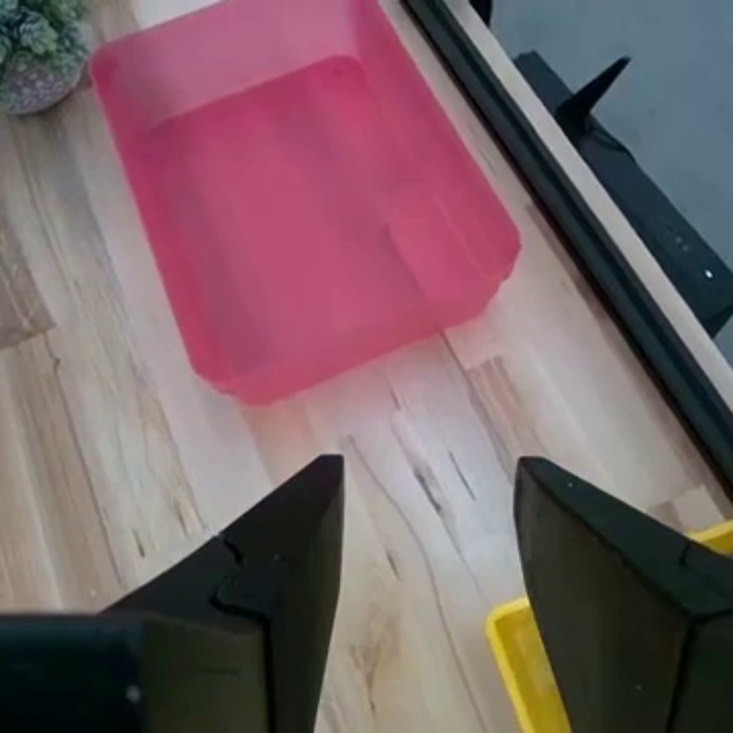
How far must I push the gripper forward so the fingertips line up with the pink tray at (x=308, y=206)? 0.365m
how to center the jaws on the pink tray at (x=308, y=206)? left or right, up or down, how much left 0.053m, up 0.002m
